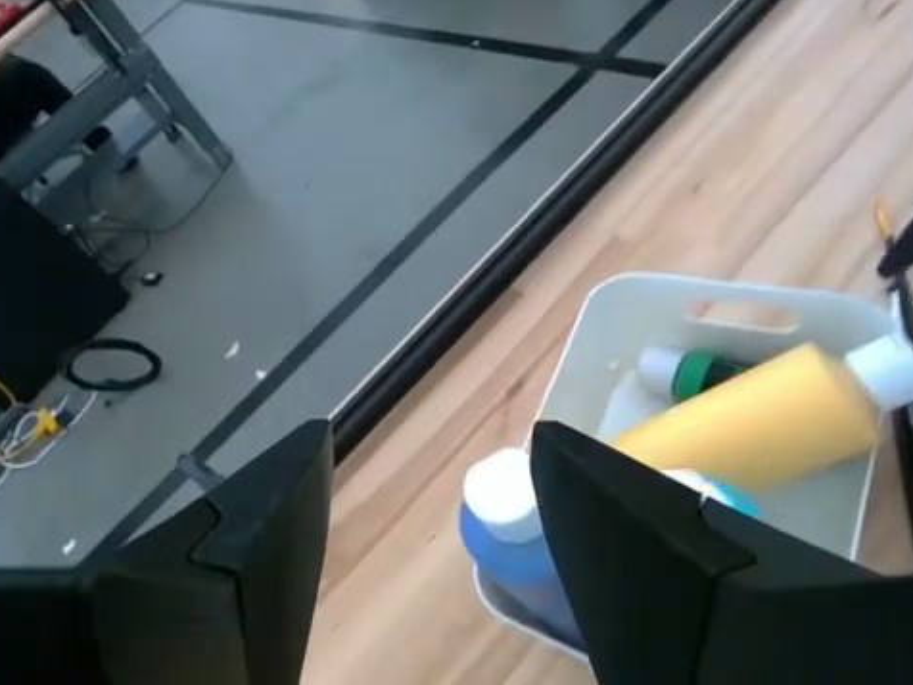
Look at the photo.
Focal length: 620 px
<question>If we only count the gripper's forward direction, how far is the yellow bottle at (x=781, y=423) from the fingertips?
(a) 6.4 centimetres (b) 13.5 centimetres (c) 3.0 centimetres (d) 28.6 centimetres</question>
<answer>(b)</answer>
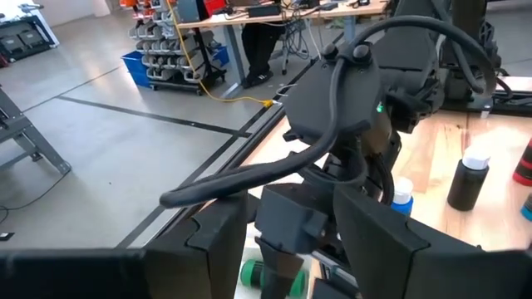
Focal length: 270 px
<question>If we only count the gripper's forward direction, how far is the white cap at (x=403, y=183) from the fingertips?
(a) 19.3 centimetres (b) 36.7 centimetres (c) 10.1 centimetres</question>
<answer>(a)</answer>
